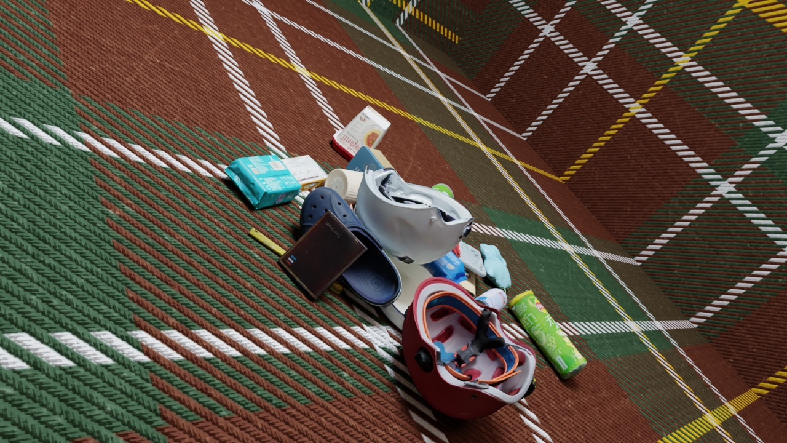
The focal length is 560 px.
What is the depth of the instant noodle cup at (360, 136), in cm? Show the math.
Edges: (339, 153), (382, 116)
Actual size across the line of sight ≈ 14.7 cm
Apparent size = √((382 - 339)² + (153 - 116)²) = 57 px
Distance from the camera = focal length × actual size / apparent size = 560 × 14.7 / 57 = 144.4 cm
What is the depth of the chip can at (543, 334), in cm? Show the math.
Edges: (516, 295), (577, 374)
Actual size across the line of sight ≈ 23.8 cm
Apparent size = √((577 - 516)² + (374 - 295)²) = 100 px
Distance from the camera = focal length × actual size / apparent size = 560 × 23.8 / 100 = 133.3 cm
